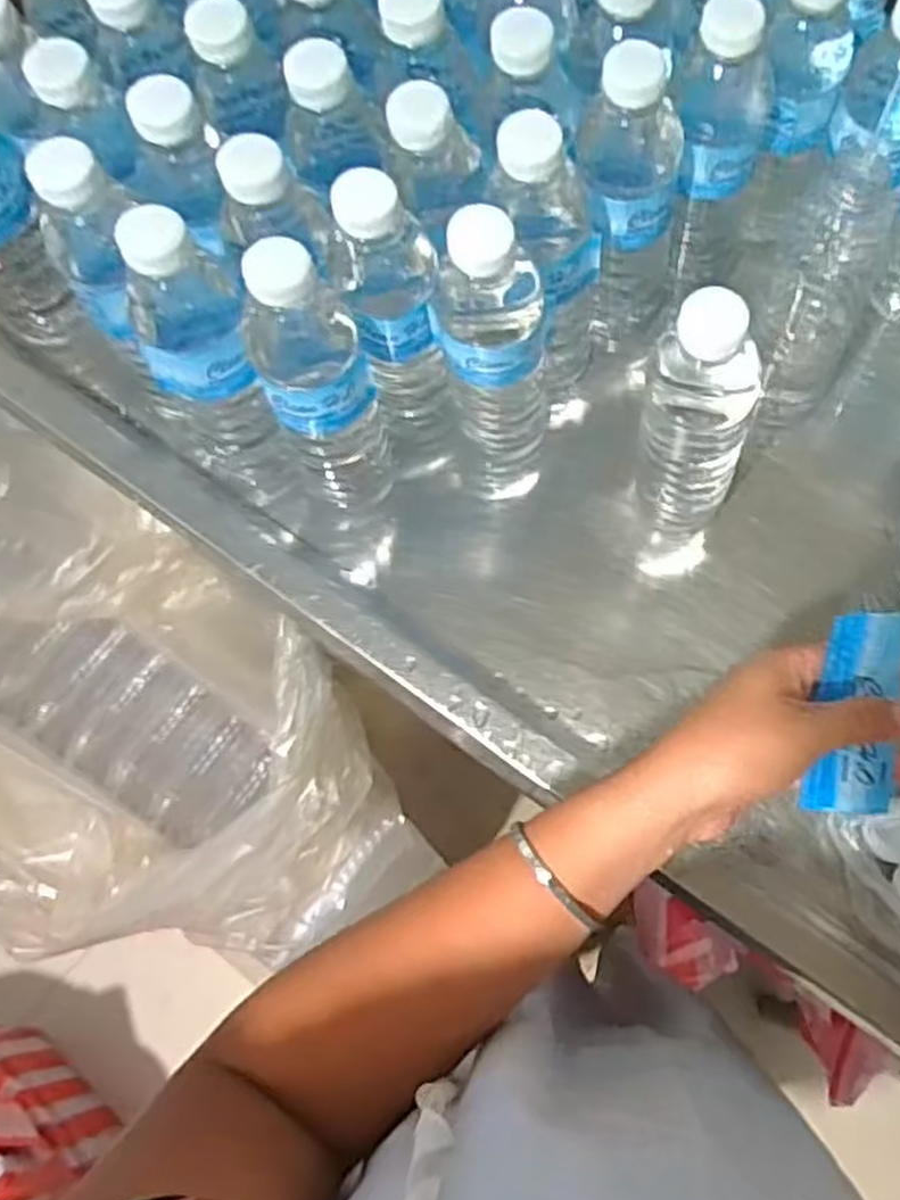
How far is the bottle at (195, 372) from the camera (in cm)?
48.8
